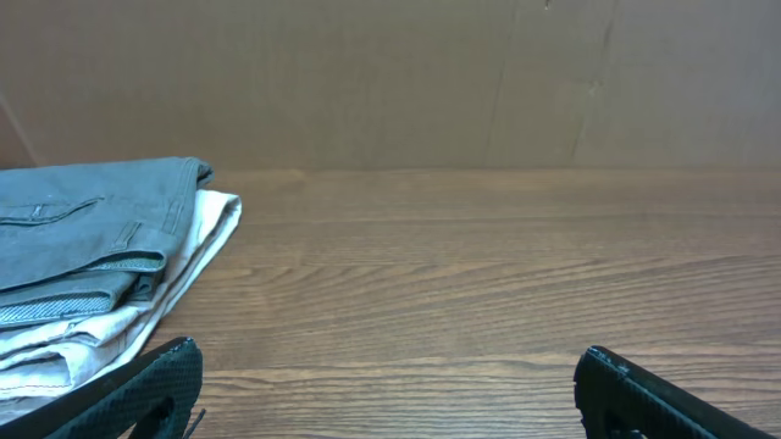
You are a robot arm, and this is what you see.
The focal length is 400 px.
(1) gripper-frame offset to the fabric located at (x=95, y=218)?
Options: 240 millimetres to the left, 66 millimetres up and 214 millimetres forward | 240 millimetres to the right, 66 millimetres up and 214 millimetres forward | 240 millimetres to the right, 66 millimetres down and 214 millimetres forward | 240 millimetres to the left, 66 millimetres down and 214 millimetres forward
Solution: 240 millimetres to the left, 66 millimetres down and 214 millimetres forward
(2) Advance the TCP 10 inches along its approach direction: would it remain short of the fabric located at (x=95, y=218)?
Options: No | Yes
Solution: No
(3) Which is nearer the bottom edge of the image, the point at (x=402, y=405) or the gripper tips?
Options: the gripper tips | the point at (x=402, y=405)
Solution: the point at (x=402, y=405)
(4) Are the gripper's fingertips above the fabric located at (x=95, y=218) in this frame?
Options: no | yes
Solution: no
